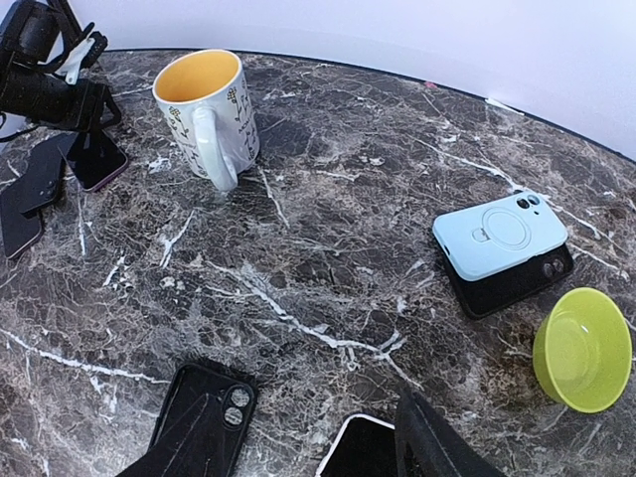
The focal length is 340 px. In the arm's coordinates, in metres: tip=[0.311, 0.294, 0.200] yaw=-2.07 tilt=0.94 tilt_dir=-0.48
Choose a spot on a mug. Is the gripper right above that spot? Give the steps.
Mug: at (193, 91)
Spot straight below the gripper: (316, 409)
Gap right in the picture ≈ -0.126 m
Gap up in the picture ≈ 0.294 m
Picture right, in the arm's axes = (cos(yaw), sin(yaw)) = (cos(-2.07), sin(-2.07)) = (-0.479, -0.878)
Picture up, in the arm's axes = (-sin(yaw), cos(yaw)) = (0.878, -0.479)
Move = gap right * picture right + gap up * picture up = -0.126 * (-0.479, -0.878) + 0.294 * (0.878, -0.479) = (0.318, -0.030) m
New position = tip + move = (0.311, 0.294) + (0.318, -0.030) = (0.629, 0.264) m
Distance to move = sqrt(0.318^2 + (-0.030)^2) = 0.319 m
Lined up (within 0.02 m)? 0.319 >= 0.02, so no
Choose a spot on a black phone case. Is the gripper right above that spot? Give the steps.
Black phone case: at (482, 297)
Spot straight below the gripper: (316, 409)
Gap right in the picture ≈ 0.155 m
Gap up in the picture ≈ 0.088 m
Picture right, in the arm's axes = (cos(yaw), sin(yaw)) = (cos(-2.07), sin(-2.07)) = (-0.479, -0.878)
Picture up, in the arm's axes = (-sin(yaw), cos(yaw)) = (0.878, -0.479)
Move = gap right * picture right + gap up * picture up = 0.155 * (-0.479, -0.878) + 0.088 * (0.878, -0.479) = (0.003, -0.178) m
New position = tip + move = (0.311, 0.294) + (0.003, -0.178) = (0.314, 0.116) m
Distance to move = sqrt(0.003^2 + (-0.178)^2) = 0.178 m
Lined up (within 0.02 m)? 0.178 >= 0.02, so no
